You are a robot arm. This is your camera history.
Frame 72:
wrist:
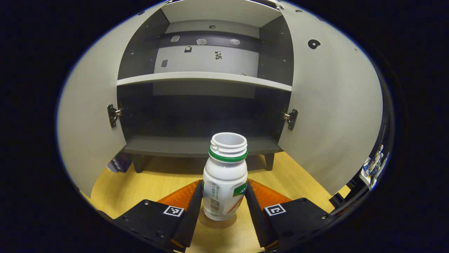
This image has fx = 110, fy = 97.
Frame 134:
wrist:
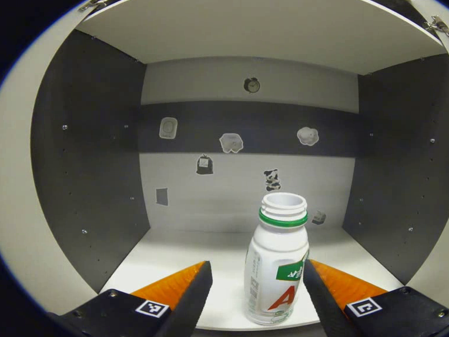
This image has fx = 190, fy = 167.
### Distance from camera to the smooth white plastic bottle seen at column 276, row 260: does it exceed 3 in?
Yes

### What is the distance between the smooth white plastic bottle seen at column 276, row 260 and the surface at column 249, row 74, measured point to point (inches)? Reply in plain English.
As the crow flies, the smooth white plastic bottle seen at column 276, row 260 to the surface at column 249, row 74 is 14.7 in.

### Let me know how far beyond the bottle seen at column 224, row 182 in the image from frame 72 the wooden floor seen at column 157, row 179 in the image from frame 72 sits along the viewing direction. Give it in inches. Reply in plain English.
The camera's distance to the wooden floor seen at column 157, row 179 in the image from frame 72 is greater than its distance to the bottle seen at column 224, row 182 in the image from frame 72 by 6.9 in.

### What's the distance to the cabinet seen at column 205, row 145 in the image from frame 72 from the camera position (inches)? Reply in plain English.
Measured from the camera, the cabinet seen at column 205, row 145 in the image from frame 72 is 11.7 in away.

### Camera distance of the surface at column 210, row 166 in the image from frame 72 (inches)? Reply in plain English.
In camera coordinates, the surface at column 210, row 166 in the image from frame 72 has a depth of 4.1 in.

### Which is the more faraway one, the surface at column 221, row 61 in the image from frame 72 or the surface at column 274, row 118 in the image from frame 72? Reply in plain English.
Between the surface at column 221, row 61 in the image from frame 72 and the surface at column 274, row 118 in the image from frame 72, the more distant from the lens is the surface at column 221, row 61 in the image from frame 72.

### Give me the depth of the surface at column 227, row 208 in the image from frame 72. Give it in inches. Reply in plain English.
The range from the camera to the surface at column 227, row 208 in the image from frame 72 is 4.4 in.

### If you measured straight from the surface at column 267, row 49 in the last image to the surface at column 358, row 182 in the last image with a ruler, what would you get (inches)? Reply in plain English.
Straight-line distance, the surface at column 267, row 49 in the last image to the surface at column 358, row 182 in the last image: 14.9 in.

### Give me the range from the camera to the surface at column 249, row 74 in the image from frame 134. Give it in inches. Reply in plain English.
From the lens, the surface at column 249, row 74 in the image from frame 134 is about 13.5 in away.

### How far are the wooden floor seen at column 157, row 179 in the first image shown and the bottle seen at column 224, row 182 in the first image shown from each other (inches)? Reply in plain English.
Between the wooden floor seen at column 157, row 179 in the first image shown and the bottle seen at column 224, row 182 in the first image shown, the distance is 11.8 in.

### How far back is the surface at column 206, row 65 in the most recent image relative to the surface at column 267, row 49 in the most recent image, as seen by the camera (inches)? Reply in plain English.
The distance from the camera to the surface at column 206, row 65 in the most recent image exceeds that to the surface at column 267, row 49 in the most recent image by 2.3 in.

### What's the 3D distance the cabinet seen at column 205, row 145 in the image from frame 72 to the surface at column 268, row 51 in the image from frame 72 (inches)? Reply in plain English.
The cabinet seen at column 205, row 145 in the image from frame 72 and the surface at column 268, row 51 in the image from frame 72 are 19.3 in apart.

